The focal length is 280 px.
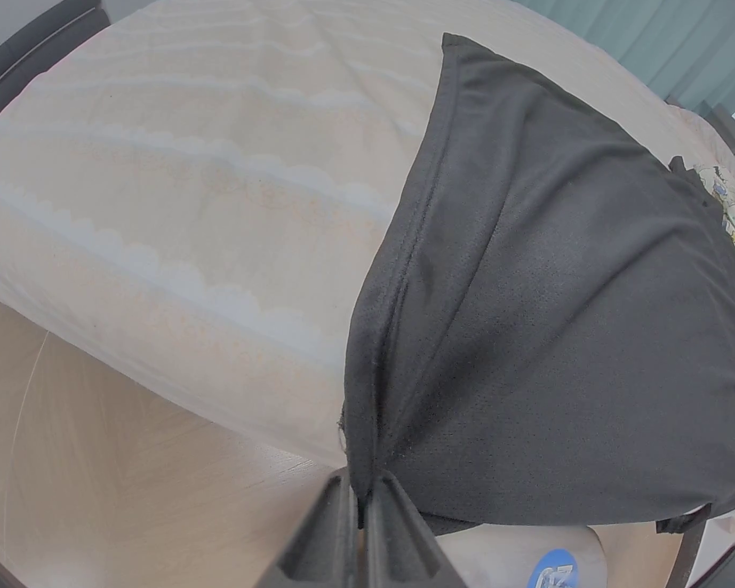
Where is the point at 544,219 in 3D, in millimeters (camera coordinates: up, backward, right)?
(49, -156, 111)

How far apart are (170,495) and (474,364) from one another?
0.606m

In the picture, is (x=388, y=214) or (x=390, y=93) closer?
(x=388, y=214)

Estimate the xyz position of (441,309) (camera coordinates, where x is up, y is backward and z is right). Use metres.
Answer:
(-0.007, -0.127, 0.035)

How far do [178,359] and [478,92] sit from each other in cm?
28.5

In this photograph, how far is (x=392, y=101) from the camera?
0.183 meters

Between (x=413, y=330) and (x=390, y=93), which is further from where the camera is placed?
(x=390, y=93)

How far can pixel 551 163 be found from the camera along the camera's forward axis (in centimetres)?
17.0

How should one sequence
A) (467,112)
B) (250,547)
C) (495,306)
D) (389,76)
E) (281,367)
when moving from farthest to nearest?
(250,547)
(389,76)
(467,112)
(495,306)
(281,367)

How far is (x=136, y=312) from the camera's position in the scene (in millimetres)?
110

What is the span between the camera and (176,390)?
128 millimetres

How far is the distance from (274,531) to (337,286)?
533 mm

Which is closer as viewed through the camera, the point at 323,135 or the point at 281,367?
the point at 281,367

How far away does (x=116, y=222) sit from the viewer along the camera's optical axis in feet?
0.386

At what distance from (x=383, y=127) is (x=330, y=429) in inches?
6.94

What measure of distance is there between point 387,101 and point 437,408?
203mm

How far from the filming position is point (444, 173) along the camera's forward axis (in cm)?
14.6

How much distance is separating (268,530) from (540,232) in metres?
0.597

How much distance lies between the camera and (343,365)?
110 mm

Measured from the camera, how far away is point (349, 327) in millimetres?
115

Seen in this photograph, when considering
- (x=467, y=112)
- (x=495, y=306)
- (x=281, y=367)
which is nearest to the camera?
(x=281, y=367)

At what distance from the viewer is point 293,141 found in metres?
0.152

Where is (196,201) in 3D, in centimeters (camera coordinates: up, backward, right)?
(5.0, -12.8, -8.8)
